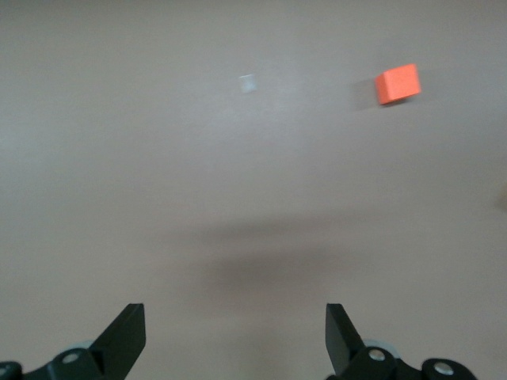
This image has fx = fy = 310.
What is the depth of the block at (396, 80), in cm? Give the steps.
Physical size ≈ 5.1 cm
Edges: (393, 68), (401, 98)
Apparent size = √((401 − 393)² + (98 − 68)²) = 31 px
Depth = focal length × physical size / apparent size = 310 × 5.1 / 31 = 51.0 cm
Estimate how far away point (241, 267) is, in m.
0.604
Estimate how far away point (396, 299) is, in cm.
60.0
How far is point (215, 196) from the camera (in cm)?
58.5
